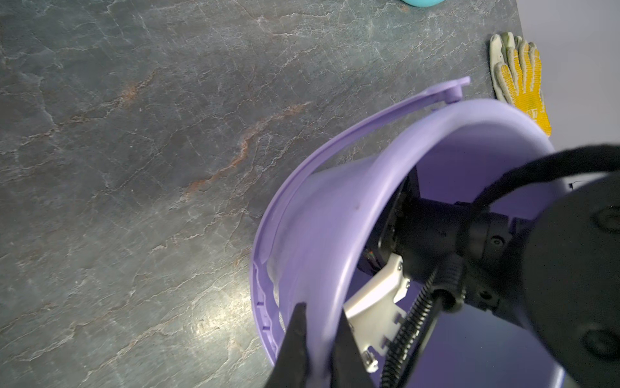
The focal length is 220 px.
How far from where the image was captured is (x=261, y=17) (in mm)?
255

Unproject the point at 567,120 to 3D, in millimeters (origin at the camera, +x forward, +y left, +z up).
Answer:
(444, -525, 135)

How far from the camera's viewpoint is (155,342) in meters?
0.214

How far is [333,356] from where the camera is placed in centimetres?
6.1

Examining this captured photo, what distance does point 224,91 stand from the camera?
0.240 meters

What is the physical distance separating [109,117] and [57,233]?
0.344ft

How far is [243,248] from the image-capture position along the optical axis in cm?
24.4

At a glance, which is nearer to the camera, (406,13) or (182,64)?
(182,64)

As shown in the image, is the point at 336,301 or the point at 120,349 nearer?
the point at 336,301

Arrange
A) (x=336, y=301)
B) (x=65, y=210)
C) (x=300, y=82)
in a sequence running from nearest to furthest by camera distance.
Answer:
(x=336, y=301) → (x=65, y=210) → (x=300, y=82)

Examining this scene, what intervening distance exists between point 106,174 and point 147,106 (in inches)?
2.79

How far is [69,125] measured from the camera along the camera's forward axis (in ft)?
0.635

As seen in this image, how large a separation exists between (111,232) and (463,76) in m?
0.536

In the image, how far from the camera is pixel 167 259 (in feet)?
0.717

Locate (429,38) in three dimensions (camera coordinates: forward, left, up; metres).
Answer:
(0.351, -0.191, 0.230)

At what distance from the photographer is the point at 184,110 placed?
0.740 ft

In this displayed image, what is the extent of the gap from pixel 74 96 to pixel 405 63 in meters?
0.394

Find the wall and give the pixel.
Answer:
[578,71]
